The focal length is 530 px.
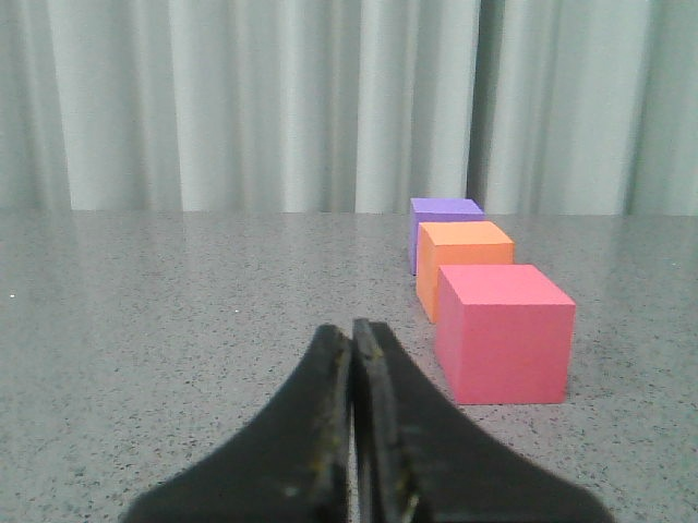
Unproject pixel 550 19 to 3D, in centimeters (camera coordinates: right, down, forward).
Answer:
(25.2, -27.5, 67.9)

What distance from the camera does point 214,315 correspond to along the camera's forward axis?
40.2 centimetres

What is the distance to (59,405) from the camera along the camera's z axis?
293mm

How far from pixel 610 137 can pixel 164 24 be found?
582mm

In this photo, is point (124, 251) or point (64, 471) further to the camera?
point (124, 251)

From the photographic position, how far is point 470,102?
682 mm

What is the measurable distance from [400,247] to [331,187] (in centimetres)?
20.2

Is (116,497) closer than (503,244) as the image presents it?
Yes

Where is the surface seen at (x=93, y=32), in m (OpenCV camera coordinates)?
(-0.313, -0.250, 0.658)

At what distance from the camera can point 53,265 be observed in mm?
508

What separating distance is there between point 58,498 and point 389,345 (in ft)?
0.663

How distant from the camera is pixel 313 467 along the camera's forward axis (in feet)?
0.212

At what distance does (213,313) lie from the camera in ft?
1.334

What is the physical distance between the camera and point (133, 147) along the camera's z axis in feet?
2.347

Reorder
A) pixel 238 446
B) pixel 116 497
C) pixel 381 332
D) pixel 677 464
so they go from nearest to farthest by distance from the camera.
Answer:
pixel 238 446, pixel 381 332, pixel 116 497, pixel 677 464

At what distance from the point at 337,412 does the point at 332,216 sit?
0.622 meters

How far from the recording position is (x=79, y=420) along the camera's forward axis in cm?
28.1

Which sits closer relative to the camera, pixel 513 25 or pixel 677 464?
pixel 677 464

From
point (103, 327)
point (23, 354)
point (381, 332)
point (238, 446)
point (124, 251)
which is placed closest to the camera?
point (238, 446)

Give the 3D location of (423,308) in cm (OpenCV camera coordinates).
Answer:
(5.8, 5.6, 42.0)

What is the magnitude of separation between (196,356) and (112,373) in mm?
49

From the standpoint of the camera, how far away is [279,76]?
67.7cm

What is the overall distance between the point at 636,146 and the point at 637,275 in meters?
0.290
